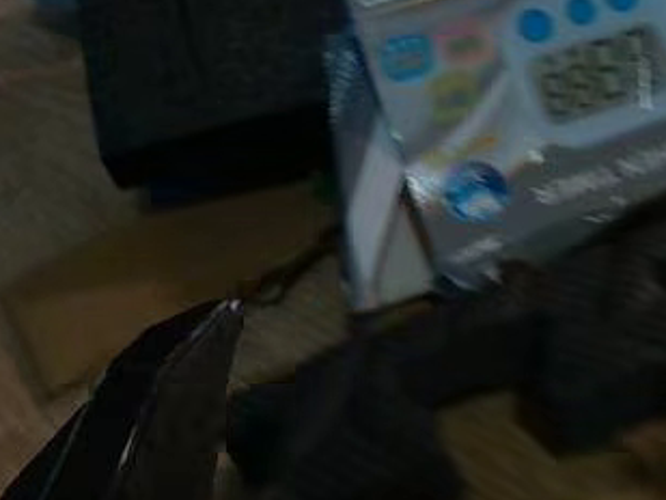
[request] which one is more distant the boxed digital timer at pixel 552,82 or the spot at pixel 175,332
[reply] boxed digital timer at pixel 552,82
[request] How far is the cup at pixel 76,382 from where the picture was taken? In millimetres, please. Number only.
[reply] not in the image
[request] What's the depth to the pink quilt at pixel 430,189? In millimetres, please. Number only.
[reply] no pink quilt visible
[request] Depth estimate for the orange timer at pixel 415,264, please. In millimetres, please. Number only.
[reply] not in the image
